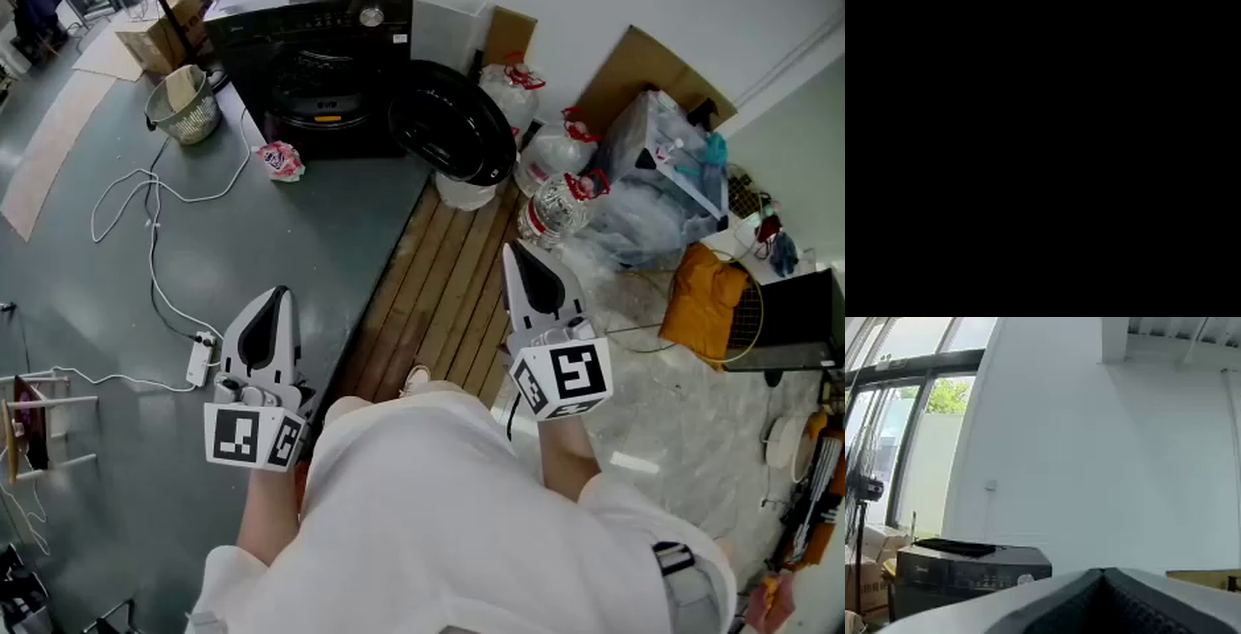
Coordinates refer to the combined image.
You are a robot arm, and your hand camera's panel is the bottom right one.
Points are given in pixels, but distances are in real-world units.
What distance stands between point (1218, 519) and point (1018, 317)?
2.750 metres

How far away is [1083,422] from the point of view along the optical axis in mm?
1718

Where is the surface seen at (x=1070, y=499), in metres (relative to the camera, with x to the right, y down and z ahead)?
(0.196, 0.181, 1.632)

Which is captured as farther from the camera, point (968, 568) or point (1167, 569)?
point (1167, 569)

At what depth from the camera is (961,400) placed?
250.7 centimetres

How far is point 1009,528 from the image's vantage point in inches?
67.25

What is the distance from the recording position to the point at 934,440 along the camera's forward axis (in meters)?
2.497

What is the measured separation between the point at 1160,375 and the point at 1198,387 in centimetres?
36.6

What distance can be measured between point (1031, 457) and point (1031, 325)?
4.756ft

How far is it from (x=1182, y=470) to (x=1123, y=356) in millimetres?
1092

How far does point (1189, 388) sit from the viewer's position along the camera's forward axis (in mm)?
1552

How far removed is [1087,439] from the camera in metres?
1.685

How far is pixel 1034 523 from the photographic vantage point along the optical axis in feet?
5.469

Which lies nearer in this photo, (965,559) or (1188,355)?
(965,559)

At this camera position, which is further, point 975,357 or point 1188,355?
point 975,357

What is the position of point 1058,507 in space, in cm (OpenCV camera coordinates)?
(11.0, 23.5, 164.5)

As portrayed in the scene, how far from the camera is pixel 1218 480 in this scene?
4.503 ft
